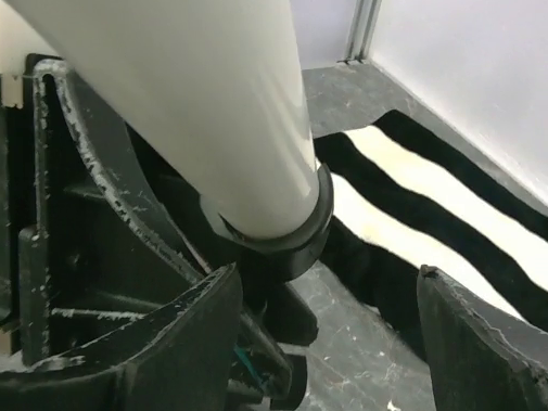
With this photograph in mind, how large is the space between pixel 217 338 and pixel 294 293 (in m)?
0.073

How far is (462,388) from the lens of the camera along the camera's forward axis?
0.096m

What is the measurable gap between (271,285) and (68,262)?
0.071m

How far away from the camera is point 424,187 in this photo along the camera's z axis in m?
0.508

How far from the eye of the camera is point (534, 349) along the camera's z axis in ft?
0.252

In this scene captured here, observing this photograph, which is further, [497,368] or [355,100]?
[355,100]

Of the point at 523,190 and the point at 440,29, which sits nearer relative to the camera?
the point at 523,190

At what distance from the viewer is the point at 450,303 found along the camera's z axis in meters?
0.108

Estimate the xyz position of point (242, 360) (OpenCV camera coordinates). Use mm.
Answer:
(-10, 52, 158)

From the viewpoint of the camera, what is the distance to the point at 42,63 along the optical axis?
0.451ft

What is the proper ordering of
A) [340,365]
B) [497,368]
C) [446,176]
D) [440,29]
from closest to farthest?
1. [497,368]
2. [340,365]
3. [446,176]
4. [440,29]

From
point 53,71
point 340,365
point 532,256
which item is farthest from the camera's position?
point 532,256

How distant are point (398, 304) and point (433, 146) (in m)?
0.247

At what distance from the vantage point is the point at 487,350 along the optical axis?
0.266 feet

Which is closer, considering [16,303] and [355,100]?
[16,303]

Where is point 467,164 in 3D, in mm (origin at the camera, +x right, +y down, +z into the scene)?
(227, -49, 528)

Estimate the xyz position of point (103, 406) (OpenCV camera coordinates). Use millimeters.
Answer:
(-22, 26, 63)

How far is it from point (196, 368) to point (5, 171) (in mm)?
91

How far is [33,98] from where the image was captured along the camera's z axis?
0.148 meters

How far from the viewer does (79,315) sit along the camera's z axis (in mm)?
157

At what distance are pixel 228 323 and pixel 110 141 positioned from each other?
6.5 centimetres

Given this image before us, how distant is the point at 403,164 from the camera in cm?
54.1

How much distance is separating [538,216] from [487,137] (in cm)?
21.0
